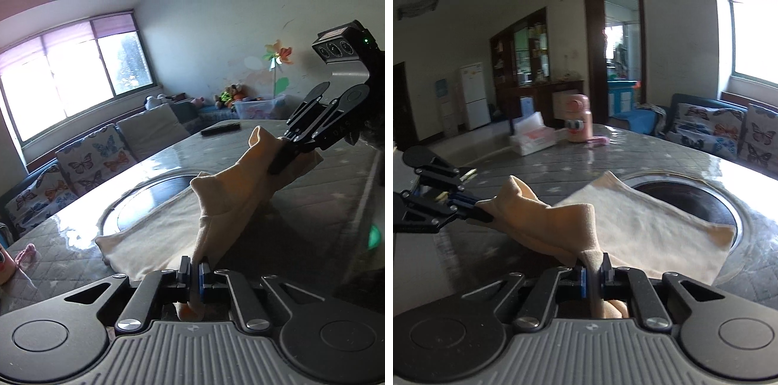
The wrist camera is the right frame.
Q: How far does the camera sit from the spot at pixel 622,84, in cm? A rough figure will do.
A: 333
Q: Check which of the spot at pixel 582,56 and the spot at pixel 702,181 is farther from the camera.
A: spot at pixel 582,56
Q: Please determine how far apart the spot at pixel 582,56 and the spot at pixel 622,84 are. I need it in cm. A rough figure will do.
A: 105
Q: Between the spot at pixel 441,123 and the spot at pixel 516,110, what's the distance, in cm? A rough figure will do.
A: 176
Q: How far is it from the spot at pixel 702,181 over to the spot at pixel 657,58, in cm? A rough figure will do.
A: 201
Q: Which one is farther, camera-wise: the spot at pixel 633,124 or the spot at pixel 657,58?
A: spot at pixel 657,58
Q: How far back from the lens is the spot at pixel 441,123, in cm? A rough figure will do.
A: 390
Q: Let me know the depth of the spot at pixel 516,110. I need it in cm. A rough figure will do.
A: 411
